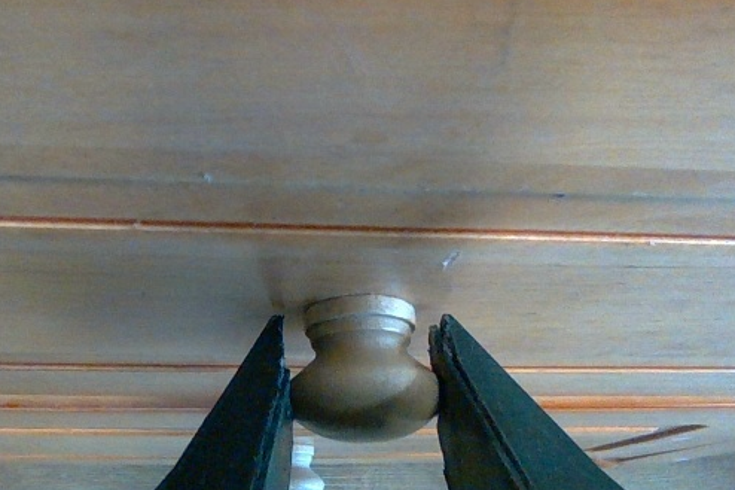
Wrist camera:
From the image, the width of the drawer knob located at (365, 373) is estimated at 2 centimeters.
